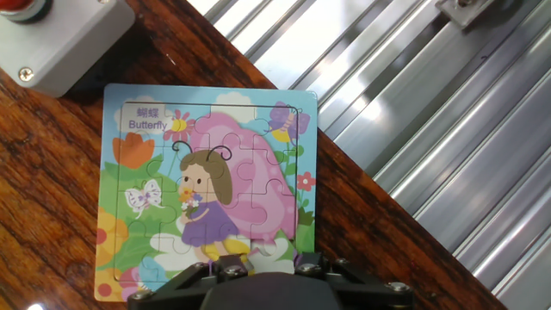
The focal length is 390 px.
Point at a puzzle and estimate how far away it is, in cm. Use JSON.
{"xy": [207, 182], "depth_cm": 26.8}
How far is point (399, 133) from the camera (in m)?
0.281
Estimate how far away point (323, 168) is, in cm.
27.6
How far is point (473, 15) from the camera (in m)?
0.278
